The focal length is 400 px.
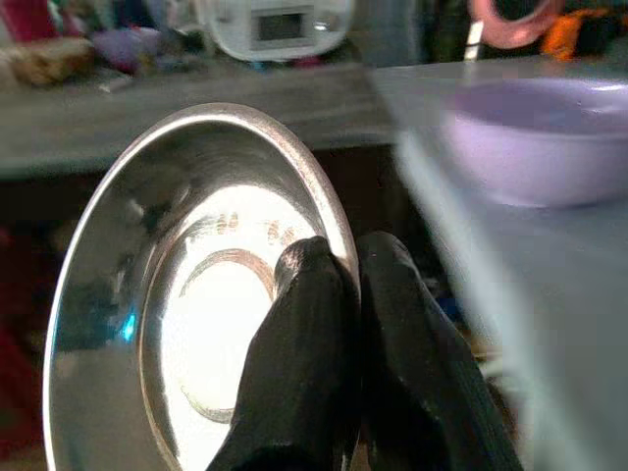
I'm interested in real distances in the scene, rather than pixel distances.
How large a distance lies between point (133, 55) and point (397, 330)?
37.22 inches

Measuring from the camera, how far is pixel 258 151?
0.123 metres

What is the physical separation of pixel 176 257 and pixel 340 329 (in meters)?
0.120

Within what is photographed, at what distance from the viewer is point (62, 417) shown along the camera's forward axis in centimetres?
15.1

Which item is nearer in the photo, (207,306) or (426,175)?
(207,306)

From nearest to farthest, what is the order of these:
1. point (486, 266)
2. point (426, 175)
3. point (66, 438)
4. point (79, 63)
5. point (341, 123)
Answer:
point (66, 438) < point (486, 266) < point (426, 175) < point (341, 123) < point (79, 63)

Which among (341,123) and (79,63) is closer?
(341,123)

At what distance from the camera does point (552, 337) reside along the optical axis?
17.2 centimetres

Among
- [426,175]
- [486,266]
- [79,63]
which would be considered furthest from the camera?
[79,63]

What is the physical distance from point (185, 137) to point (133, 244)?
59mm

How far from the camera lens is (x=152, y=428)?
0.160 meters

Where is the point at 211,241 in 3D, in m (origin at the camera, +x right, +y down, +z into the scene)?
(-0.040, 0.004, 0.157)

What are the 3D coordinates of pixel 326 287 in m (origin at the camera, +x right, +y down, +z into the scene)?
(0.002, 0.010, 0.071)

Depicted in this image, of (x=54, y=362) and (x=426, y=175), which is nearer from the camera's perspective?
(x=54, y=362)

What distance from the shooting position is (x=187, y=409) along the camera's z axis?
0.152 metres

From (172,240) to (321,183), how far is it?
0.330 ft

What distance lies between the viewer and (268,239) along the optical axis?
141mm

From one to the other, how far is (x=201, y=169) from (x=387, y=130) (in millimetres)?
272

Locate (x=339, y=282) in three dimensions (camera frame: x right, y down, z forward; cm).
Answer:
(0.5, 1.0, 7.5)

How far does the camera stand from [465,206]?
10.30 inches

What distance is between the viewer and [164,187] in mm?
158

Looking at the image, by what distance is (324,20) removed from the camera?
2.272 ft

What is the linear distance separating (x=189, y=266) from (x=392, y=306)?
115mm
